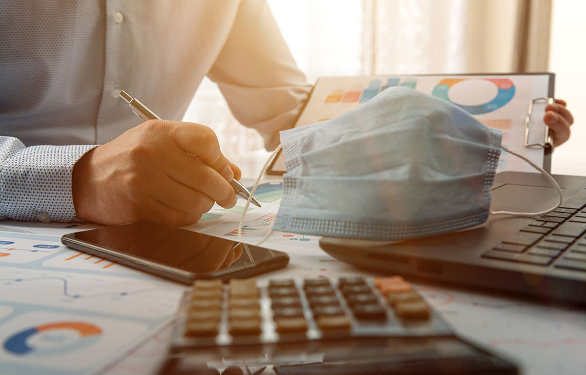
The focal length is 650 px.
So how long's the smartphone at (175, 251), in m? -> 0.144 metres
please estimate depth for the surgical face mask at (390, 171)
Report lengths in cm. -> 39.8 centimetres
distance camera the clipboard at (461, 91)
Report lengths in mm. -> 774 millimetres
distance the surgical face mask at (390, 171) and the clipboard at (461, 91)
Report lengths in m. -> 0.415 metres
